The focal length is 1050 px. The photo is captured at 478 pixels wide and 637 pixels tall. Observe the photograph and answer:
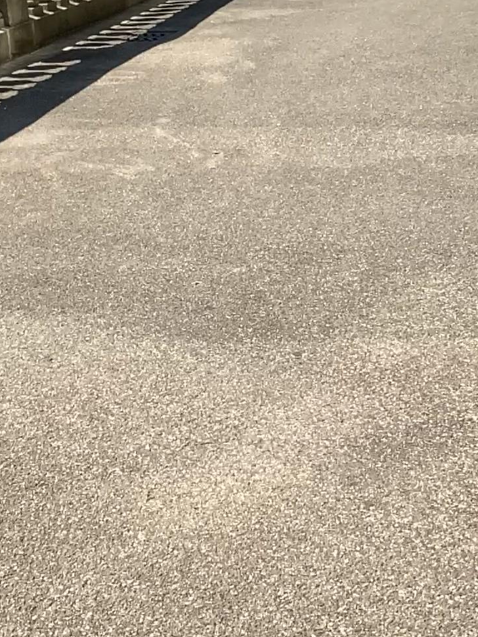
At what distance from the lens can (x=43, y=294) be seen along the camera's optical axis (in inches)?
123

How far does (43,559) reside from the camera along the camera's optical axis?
75.9 inches

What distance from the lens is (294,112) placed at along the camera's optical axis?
4.95 m

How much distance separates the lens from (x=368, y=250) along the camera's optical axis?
11.0 ft

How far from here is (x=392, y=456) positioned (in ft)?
7.33

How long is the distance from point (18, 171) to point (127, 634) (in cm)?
293

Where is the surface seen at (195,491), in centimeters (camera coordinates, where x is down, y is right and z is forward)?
(35, -9, 213)

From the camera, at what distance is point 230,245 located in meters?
3.43

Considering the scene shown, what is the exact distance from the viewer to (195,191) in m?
3.95

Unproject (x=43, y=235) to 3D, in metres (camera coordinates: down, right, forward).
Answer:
(-0.29, -0.67, 3.58)

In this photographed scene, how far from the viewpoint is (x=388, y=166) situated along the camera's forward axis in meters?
4.15

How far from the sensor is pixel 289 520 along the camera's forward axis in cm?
203

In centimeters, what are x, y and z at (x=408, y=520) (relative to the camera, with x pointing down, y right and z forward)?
(38, 32, 202)
